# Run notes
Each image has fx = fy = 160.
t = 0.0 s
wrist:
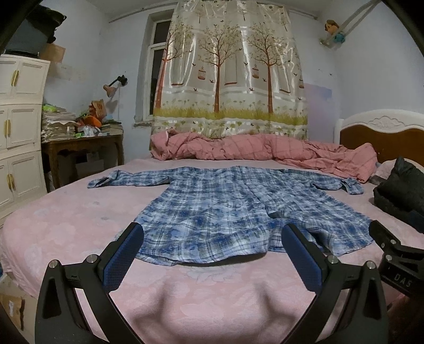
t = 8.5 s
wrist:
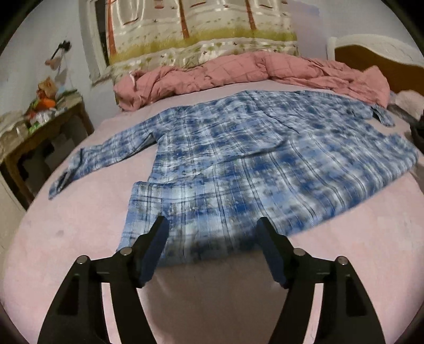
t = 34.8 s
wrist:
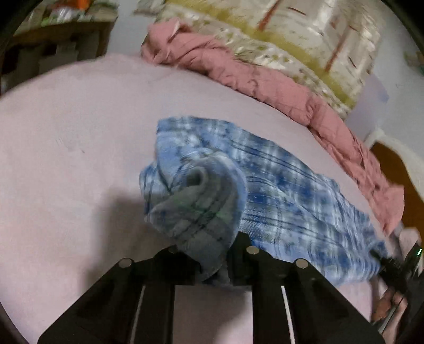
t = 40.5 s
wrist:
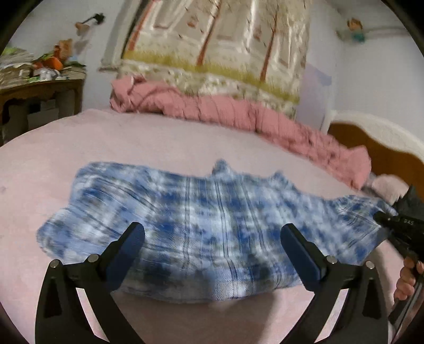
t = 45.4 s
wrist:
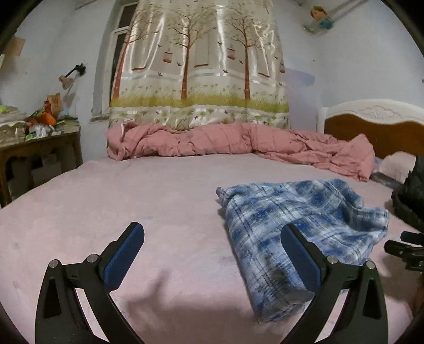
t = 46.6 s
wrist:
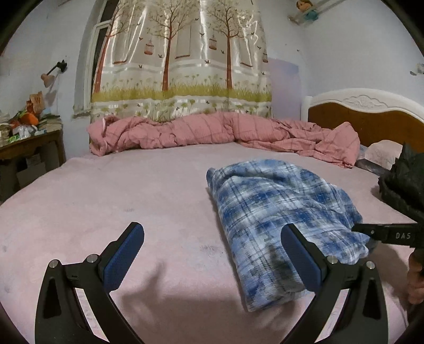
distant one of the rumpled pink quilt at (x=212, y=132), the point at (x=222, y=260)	The rumpled pink quilt at (x=212, y=132)
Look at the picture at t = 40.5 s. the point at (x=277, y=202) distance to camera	23.8 cm
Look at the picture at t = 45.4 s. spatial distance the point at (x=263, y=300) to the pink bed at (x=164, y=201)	32.7 cm
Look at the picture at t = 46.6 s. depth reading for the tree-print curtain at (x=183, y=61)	101.5 cm
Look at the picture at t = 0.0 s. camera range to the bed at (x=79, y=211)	33.1 cm
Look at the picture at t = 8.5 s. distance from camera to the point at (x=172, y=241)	15.6 cm
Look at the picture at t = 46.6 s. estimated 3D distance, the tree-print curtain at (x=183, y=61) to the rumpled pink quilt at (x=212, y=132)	65.7 cm
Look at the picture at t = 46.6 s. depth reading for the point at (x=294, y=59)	125.5 cm
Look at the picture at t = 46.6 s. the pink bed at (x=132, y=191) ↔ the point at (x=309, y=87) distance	188.8 cm
